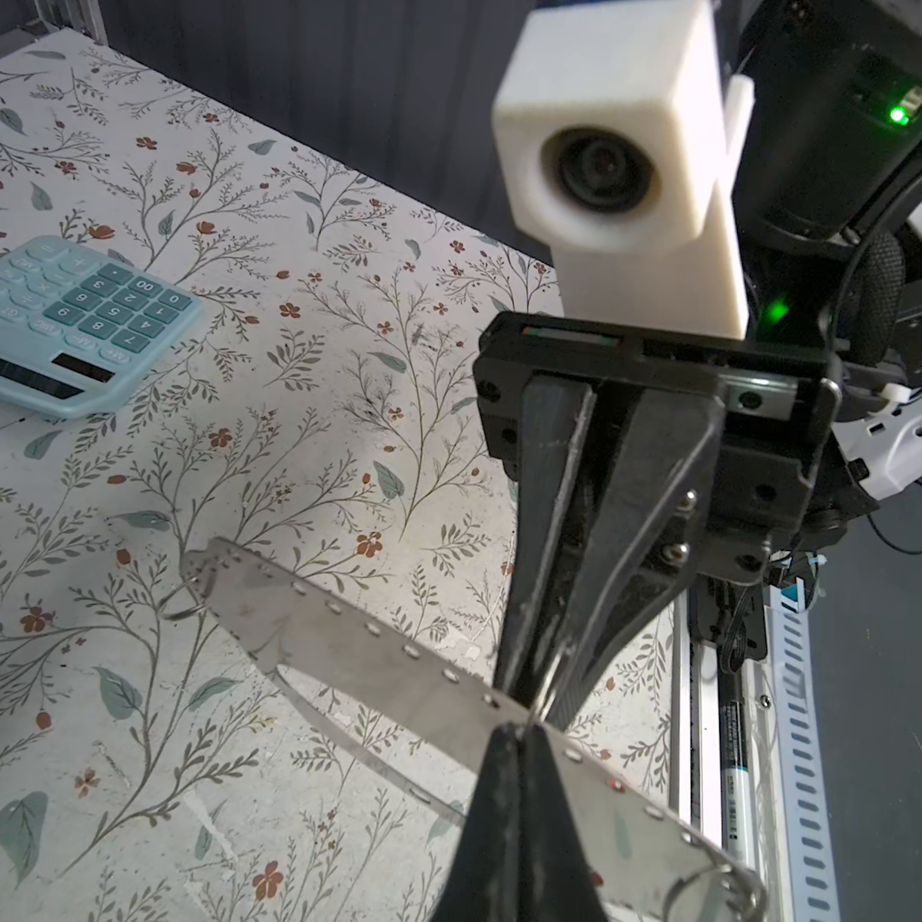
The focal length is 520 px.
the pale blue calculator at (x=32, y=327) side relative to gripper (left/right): left
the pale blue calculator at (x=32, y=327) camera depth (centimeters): 33
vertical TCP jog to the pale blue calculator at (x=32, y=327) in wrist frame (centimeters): 1 up
